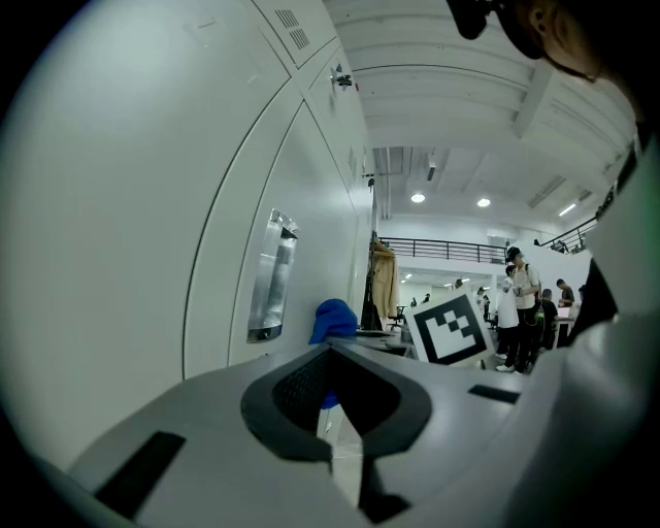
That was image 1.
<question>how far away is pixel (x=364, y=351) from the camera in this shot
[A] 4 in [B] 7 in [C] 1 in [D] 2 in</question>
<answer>A</answer>
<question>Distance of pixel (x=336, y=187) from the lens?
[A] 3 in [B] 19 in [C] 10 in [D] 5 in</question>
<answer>C</answer>
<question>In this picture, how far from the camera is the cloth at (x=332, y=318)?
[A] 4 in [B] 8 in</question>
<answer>B</answer>
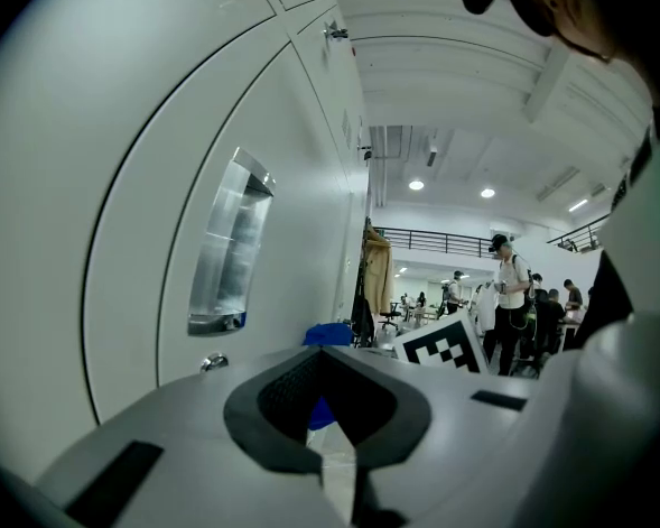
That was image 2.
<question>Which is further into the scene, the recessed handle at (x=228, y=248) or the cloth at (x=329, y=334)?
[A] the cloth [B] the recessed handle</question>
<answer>A</answer>
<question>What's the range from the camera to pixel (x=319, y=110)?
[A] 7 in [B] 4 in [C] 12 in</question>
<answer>A</answer>
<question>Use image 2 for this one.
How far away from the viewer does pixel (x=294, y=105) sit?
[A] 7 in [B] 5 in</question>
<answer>B</answer>
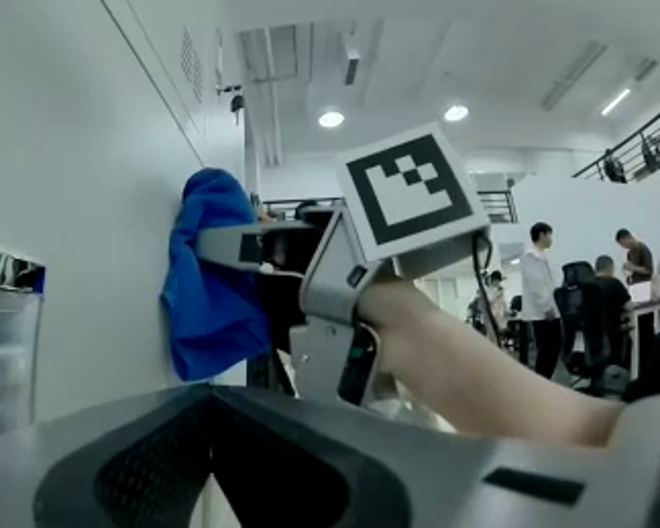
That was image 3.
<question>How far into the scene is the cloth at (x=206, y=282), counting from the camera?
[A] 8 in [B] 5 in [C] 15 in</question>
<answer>A</answer>
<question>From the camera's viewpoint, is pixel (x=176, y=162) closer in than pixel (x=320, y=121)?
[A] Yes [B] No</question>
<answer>A</answer>
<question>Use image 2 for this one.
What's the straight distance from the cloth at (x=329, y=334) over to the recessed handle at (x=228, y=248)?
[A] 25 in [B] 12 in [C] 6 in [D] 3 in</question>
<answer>C</answer>
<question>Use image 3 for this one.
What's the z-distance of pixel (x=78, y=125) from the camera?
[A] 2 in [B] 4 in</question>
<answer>B</answer>
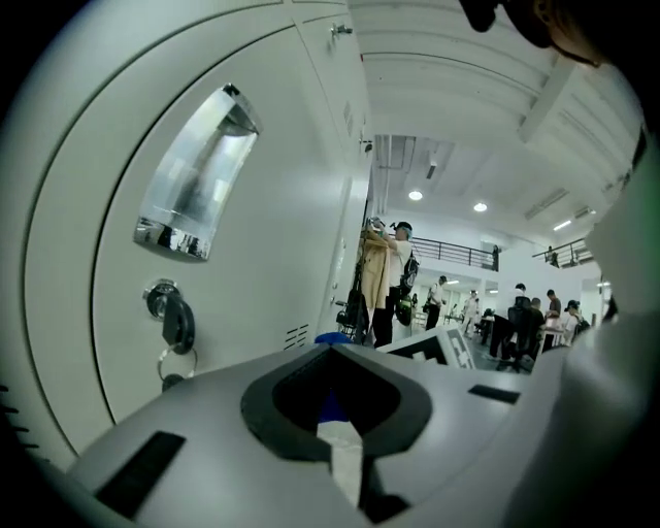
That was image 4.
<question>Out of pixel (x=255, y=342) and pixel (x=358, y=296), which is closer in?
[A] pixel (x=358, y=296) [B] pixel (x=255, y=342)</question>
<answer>B</answer>
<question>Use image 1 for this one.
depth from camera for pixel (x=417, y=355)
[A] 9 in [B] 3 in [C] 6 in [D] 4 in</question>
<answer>D</answer>
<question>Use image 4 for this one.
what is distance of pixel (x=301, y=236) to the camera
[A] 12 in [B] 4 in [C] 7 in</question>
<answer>C</answer>
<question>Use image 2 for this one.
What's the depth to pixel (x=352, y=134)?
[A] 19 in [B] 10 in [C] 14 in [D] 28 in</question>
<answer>C</answer>
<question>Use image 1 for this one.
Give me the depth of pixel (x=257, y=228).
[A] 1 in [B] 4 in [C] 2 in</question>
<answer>B</answer>
